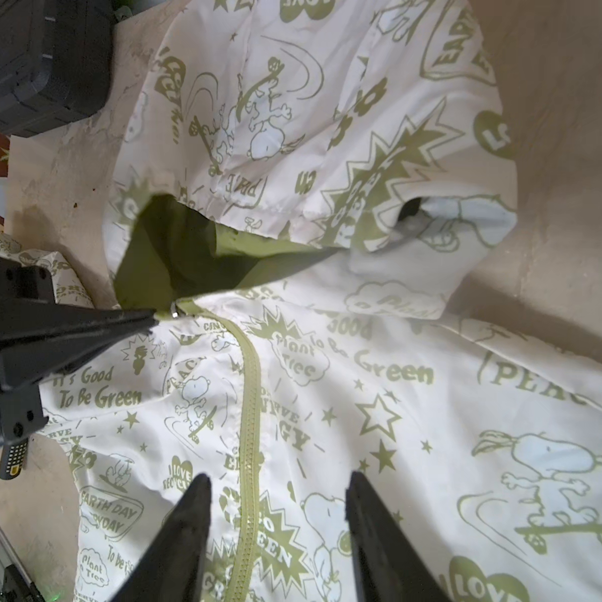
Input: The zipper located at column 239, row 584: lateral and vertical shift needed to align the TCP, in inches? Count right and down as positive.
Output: [-1.1, 7.9]
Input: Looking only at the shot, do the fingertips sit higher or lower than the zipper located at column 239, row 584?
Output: higher
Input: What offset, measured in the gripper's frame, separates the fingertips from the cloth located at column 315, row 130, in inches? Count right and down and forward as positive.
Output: [0.8, -3.2, 5.8]
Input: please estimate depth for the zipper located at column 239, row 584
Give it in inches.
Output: 9.9
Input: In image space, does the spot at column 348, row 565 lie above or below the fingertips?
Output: below
